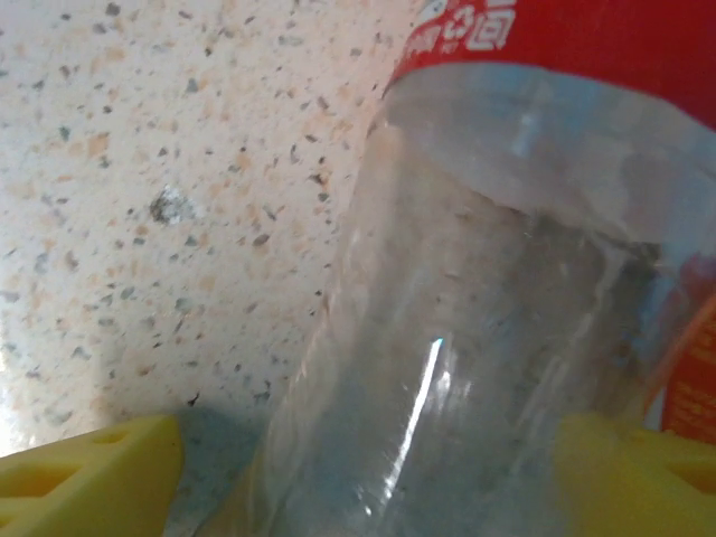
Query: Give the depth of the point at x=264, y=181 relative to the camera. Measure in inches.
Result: About 3.8 in
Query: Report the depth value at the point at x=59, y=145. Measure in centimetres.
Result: About 8.6 cm
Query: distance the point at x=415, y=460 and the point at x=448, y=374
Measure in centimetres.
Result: About 2.0 cm
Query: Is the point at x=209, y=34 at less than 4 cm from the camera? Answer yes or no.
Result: No
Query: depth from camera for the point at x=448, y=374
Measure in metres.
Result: About 0.094 m
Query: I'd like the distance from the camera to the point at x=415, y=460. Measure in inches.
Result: About 3.8 in
